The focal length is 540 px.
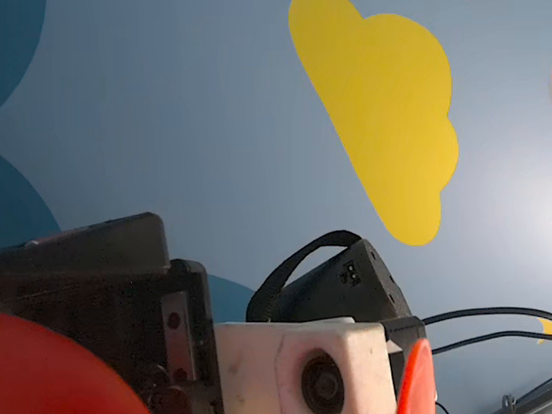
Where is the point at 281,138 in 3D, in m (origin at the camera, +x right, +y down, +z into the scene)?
(0.014, -0.083, 0.760)

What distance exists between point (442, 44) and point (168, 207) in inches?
16.98

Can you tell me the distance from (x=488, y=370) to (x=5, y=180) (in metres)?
0.75

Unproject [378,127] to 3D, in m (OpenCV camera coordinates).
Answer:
(0.146, -0.098, 0.740)

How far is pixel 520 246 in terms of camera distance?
2.486ft

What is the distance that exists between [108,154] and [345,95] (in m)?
0.33

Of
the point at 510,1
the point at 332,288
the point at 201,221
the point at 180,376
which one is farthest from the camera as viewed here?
the point at 201,221

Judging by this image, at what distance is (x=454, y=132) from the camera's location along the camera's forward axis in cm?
73.0

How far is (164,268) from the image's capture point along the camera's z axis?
0.19 metres

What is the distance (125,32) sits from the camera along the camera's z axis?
2.462 ft

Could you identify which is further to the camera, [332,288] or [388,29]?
[388,29]

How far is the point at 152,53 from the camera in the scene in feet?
2.47

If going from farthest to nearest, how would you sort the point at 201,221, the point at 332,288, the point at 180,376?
the point at 201,221, the point at 332,288, the point at 180,376

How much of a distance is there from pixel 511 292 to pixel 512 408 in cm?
17.7

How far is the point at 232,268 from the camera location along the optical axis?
0.81m

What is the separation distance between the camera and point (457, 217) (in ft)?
2.49

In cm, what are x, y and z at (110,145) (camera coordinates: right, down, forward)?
(-21.2, -7.2, 78.9)

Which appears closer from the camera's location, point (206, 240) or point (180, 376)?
point (180, 376)

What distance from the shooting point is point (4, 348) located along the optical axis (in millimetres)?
131

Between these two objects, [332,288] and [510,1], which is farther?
[510,1]

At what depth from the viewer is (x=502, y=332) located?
78.7 cm

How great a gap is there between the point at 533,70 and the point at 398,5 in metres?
0.20

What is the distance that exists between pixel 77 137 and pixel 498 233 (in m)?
0.60
